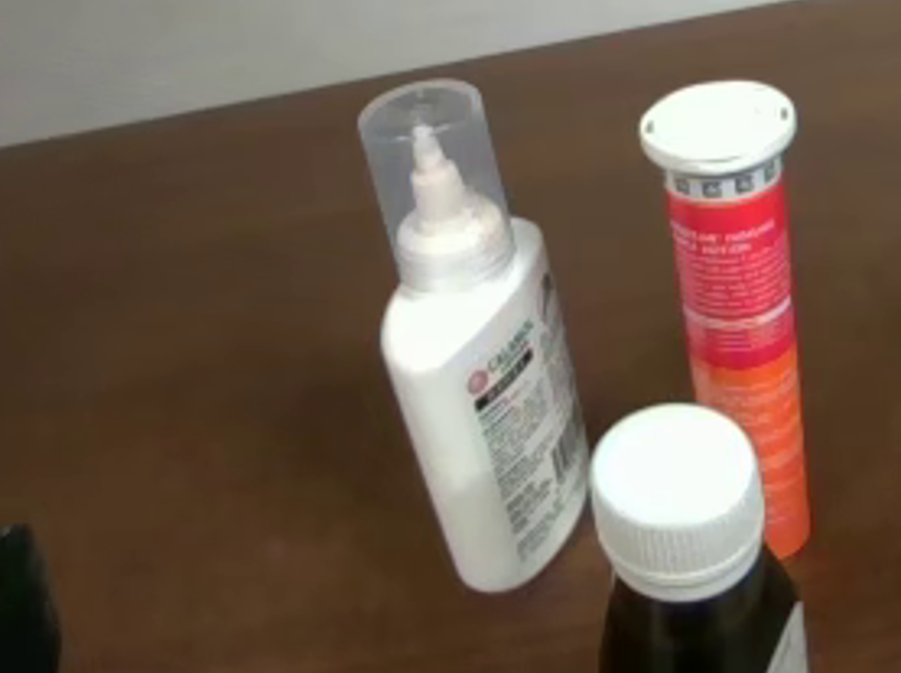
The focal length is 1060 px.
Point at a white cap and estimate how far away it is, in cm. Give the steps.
Location: (674, 460)
Edges: (678, 404), (678, 599)
Size in pixels = 599 - 404 = 195 px
Actual size ≈ 3.4 cm
Depth = focal length × actual size / size in pixels = 1060 × 3.4 / 195 = 18.5 cm
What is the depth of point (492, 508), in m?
0.281
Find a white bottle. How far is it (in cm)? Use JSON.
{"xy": [473, 326], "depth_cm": 25.4}
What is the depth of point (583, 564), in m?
0.304
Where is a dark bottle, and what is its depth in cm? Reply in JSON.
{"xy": [704, 655], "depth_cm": 18.3}
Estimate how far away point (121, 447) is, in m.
0.384
